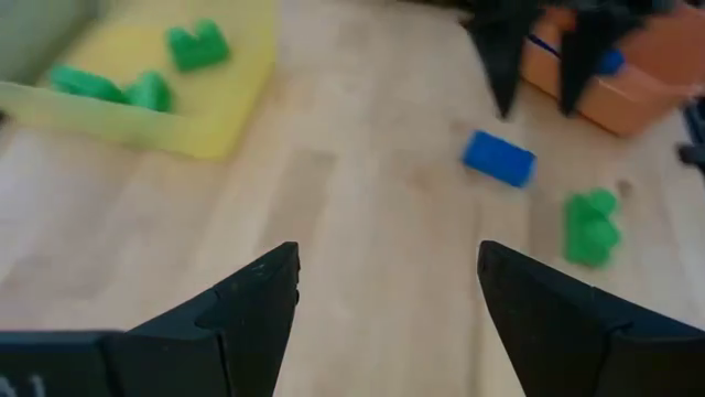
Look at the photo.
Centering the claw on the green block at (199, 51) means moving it 18.2 centimeters to the left and 7.9 centimeters up.
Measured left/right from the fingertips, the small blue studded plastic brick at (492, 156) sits 12.0 centimeters to the right.
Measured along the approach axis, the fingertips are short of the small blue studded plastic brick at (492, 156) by 23.8 centimeters.
